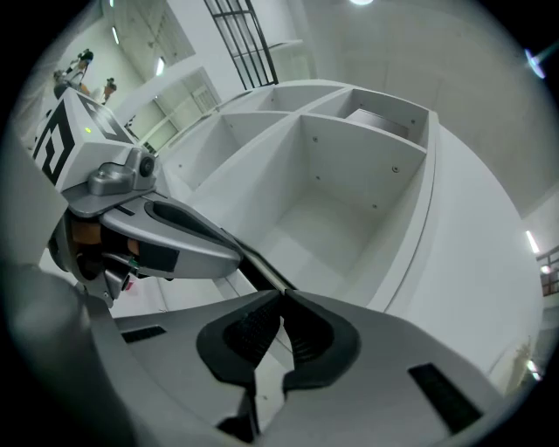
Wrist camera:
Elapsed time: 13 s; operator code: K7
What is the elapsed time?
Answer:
13 s
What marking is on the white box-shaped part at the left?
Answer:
A black blocky square pattern
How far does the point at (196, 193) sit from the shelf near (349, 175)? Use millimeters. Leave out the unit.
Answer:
340
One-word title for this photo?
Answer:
Gripper
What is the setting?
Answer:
A bright indoor room with white walls
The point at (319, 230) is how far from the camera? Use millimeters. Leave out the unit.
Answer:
384
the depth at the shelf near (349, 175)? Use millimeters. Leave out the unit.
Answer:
300
